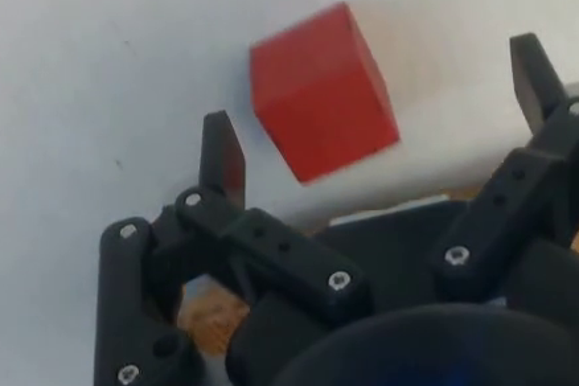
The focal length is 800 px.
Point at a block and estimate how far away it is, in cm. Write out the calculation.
Location: (321, 106)
Endpoints: (287, 29), (351, 163)
Apparent span = sqrt((351 - 287)^2 + (163 - 29)^2) = 148 px
Real span ≈ 6.7 cm
Distance = focal length * real span / apparent span = 800 * 6.7 / 148 = 36.2 cm
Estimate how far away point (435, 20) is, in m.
0.366
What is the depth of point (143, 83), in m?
0.381
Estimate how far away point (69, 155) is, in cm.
40.7
